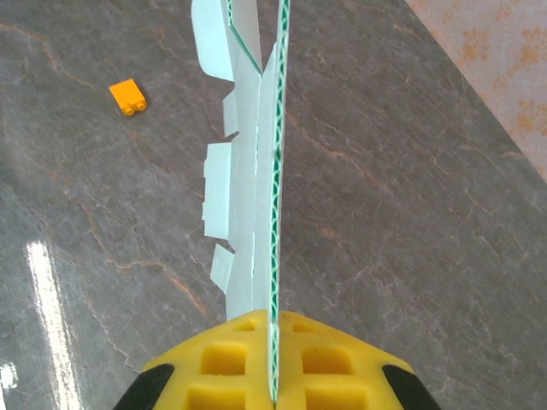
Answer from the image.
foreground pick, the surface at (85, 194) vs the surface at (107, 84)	The surface at (85, 194)
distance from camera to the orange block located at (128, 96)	42.4cm
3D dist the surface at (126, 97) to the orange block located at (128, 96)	0.3cm
